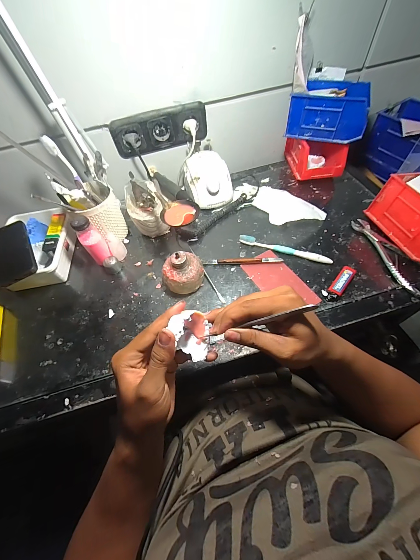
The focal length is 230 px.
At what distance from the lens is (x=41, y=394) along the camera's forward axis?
1.160ft

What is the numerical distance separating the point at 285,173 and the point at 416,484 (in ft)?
2.06

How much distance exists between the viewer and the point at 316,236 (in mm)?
485

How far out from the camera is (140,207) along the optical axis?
48.5cm

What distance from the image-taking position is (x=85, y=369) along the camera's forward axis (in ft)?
1.21

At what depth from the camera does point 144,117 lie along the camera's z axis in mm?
501

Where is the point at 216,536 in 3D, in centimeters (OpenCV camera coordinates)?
(0.6, 22.9, 20.2)

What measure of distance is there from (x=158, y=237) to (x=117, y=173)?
20.5cm

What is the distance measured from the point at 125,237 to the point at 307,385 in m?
0.49

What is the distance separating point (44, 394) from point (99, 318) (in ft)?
0.45

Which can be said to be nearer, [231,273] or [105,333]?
[105,333]

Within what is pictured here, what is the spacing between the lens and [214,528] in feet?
0.68

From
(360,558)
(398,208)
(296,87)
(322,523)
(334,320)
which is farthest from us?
(296,87)

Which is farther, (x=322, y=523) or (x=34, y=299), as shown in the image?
(x=34, y=299)

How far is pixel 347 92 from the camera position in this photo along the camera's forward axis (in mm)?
493

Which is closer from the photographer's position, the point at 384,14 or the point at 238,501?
the point at 238,501

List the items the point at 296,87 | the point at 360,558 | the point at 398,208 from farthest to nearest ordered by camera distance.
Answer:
1. the point at 296,87
2. the point at 398,208
3. the point at 360,558

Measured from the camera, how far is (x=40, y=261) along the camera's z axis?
489mm

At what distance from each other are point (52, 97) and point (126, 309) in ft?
1.26

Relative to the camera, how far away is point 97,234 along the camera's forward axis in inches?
17.54

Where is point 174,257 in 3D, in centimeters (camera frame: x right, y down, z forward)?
(-6.2, -3.9, 39.4)

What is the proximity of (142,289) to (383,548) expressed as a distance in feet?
1.38

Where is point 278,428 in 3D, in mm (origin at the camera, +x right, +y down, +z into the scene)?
(86, 188, 287)
